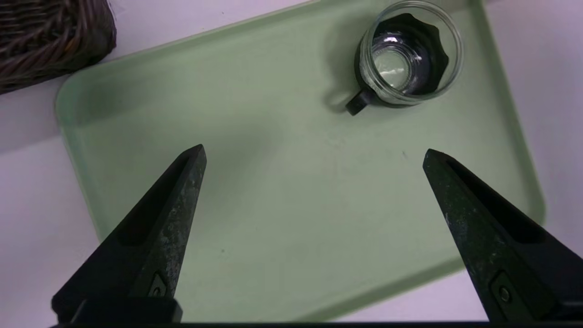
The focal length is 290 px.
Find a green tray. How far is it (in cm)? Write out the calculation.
Location: (320, 236)
Edge pixels: (95, 228), (511, 99)
Apparent span = sqrt((511 - 95)^2 + (228 - 99)^2) = 436 px
Actual span ≈ 39.3 cm
Distance = focal length * actual span / apparent span = 290 * 39.3 / 436 = 26.1 cm
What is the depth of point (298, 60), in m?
0.26
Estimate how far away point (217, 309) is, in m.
0.26
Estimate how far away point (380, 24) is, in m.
0.23
